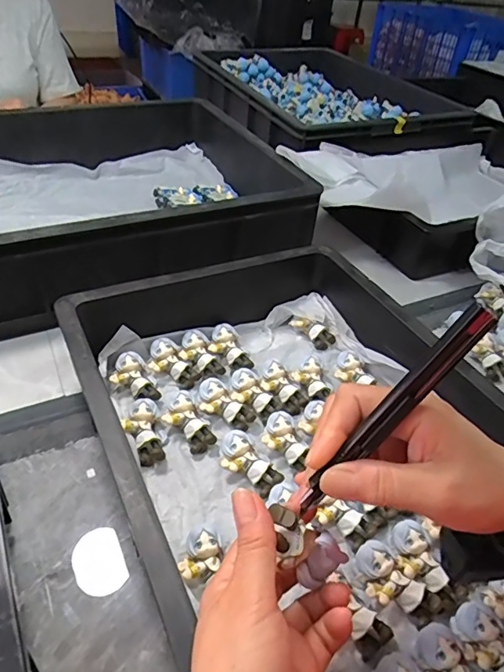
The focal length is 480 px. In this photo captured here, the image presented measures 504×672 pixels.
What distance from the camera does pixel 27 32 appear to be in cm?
105.9

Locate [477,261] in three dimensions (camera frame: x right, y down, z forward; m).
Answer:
(0.304, -0.100, 0.652)

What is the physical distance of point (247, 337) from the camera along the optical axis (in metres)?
0.583

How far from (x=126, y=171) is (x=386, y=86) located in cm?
60.3

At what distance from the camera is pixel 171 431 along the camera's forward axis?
46.2cm

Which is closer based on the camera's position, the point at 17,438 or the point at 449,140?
the point at 17,438

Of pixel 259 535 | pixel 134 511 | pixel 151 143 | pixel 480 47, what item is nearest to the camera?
pixel 259 535

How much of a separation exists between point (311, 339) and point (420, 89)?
0.717 m

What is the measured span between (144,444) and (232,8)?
6.523 feet

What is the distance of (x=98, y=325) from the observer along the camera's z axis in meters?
0.480

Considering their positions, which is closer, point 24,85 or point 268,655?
point 268,655

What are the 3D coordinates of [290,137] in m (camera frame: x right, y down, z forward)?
(0.070, -0.357, 0.870)

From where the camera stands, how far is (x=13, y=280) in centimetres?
52.2

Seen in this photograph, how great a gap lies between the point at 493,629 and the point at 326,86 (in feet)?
3.884

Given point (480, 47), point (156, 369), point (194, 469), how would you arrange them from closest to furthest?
point (194, 469) < point (156, 369) < point (480, 47)

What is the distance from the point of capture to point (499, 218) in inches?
25.80

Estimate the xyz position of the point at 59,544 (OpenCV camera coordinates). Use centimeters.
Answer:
(-15.1, 16.4, 38.0)

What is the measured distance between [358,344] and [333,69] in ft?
3.046

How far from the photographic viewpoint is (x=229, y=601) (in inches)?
8.62

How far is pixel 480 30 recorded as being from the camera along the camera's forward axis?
1654 millimetres

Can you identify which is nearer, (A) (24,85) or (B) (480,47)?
(A) (24,85)

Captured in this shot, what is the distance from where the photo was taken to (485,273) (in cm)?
63.1

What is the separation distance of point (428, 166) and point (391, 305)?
51.5 centimetres
